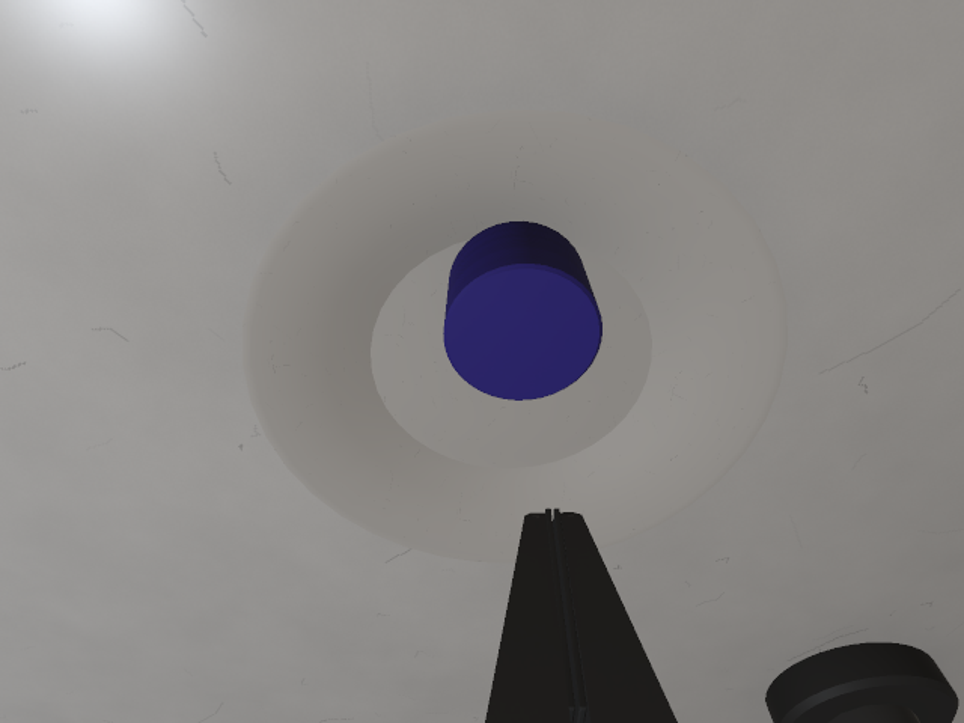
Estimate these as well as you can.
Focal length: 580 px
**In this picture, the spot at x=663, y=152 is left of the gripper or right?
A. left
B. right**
B.

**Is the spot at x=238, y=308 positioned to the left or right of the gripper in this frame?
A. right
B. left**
B.

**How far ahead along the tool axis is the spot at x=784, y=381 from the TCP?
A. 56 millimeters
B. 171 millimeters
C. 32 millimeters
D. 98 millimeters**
D.

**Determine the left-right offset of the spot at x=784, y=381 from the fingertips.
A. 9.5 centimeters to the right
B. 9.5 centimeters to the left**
A.

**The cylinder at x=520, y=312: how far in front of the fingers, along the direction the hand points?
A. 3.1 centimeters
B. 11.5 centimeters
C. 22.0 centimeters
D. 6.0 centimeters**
D.

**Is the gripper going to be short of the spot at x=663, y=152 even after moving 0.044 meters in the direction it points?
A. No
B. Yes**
B.

